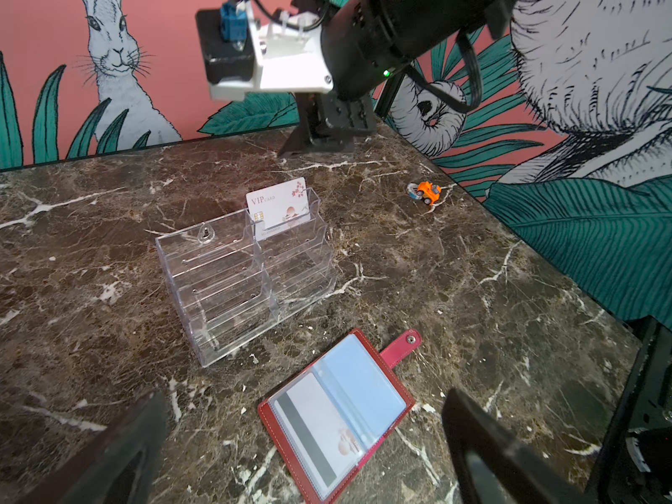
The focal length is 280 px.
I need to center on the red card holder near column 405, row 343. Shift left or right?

right

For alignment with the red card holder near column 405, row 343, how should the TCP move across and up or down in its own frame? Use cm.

right by 13.2 / down by 18.1

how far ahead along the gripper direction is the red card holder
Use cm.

20.6

